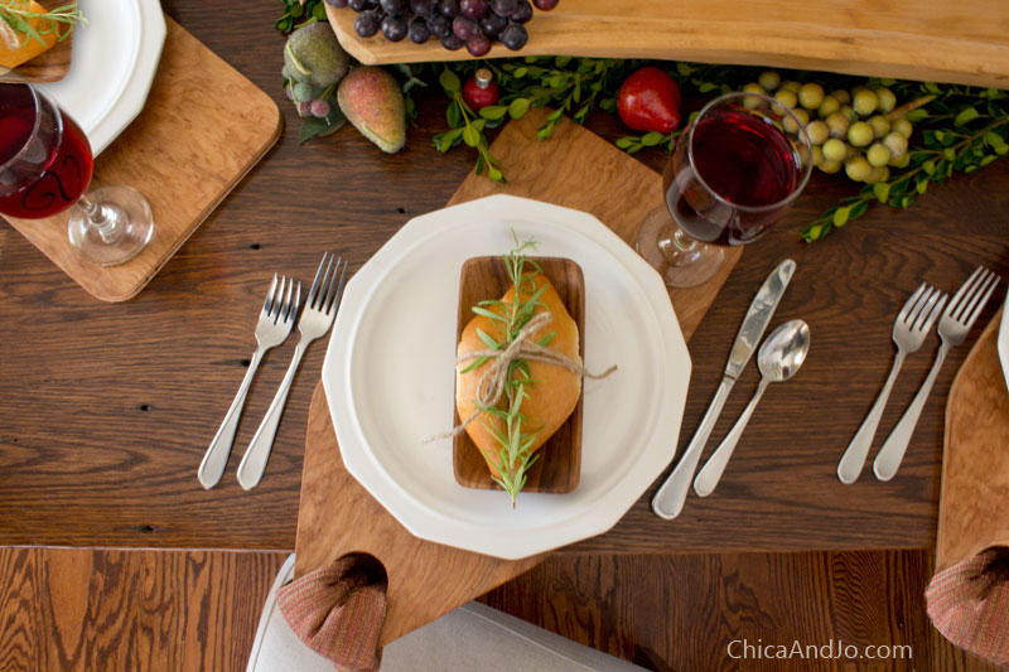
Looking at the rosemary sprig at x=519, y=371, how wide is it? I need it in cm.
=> 4.5 cm
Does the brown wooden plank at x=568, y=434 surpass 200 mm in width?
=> nope
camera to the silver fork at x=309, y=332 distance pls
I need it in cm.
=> 62.3 cm
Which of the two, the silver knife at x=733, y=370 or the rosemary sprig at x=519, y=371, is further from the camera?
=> the silver knife
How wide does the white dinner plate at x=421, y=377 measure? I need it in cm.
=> 27.8 cm
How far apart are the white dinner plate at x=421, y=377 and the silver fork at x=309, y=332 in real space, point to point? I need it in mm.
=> 103 mm
